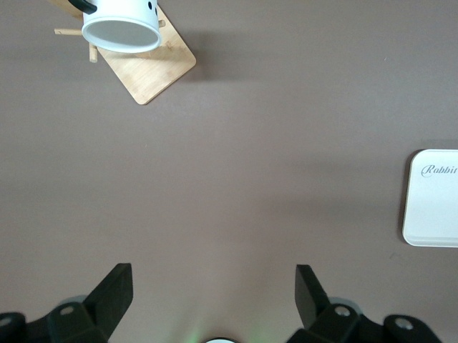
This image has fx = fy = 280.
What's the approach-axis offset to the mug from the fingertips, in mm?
203
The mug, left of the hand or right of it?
left
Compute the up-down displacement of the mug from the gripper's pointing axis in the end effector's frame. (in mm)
up 233
